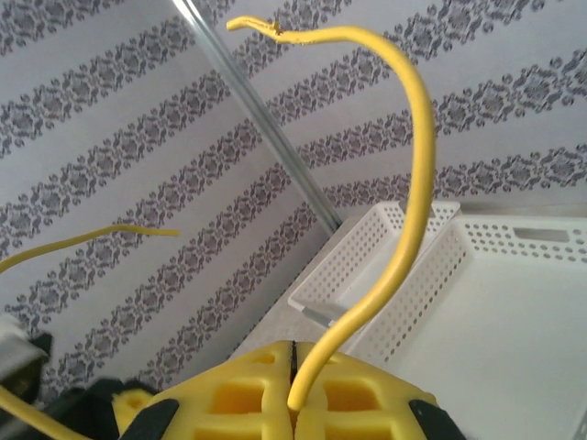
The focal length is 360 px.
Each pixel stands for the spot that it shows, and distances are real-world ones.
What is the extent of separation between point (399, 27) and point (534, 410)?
545 millimetres

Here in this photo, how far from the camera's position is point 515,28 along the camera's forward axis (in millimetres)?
466

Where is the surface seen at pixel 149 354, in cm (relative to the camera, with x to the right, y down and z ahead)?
(-30.6, 27.6, 75.8)

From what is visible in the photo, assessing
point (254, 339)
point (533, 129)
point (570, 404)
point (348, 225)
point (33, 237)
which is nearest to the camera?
point (570, 404)

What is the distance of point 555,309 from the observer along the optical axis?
44.8 cm

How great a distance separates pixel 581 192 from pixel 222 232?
27.15 inches

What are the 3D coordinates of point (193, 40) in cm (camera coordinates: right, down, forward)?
(-23.2, -42.1, 82.4)

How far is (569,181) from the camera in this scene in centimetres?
55.2

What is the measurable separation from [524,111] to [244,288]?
671mm

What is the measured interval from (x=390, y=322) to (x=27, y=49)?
2.563 ft

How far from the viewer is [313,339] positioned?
0.68 meters

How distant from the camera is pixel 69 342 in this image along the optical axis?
0.68 m

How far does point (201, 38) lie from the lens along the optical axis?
82.3cm

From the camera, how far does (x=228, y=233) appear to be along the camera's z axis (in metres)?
0.87

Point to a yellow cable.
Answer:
(417, 183)

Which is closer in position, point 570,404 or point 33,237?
point 570,404

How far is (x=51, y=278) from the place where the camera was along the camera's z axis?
2.179 ft

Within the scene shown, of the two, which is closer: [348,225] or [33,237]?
[33,237]
